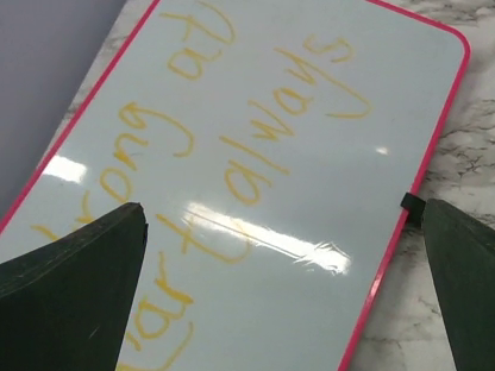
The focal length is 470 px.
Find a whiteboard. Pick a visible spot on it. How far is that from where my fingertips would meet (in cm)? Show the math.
Where the fingertips would meet: pixel (284, 212), depth ≈ 14.9 cm
Whiteboard: pixel (269, 108), depth ≈ 41.4 cm
Forward = object depth - fingertip depth = 41.4 - 14.9 = 26.5 cm
Right of the fingertips ≈ -2.4 cm
Down from the fingertips ≈ -5.6 cm
Straight-line distance = √(forward² + right² + down²) = √(26.5² + (-2.4)² + (-5.6)²) = 27.2 cm
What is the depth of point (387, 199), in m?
0.387
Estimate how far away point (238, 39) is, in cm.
43.9
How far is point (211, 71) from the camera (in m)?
0.428
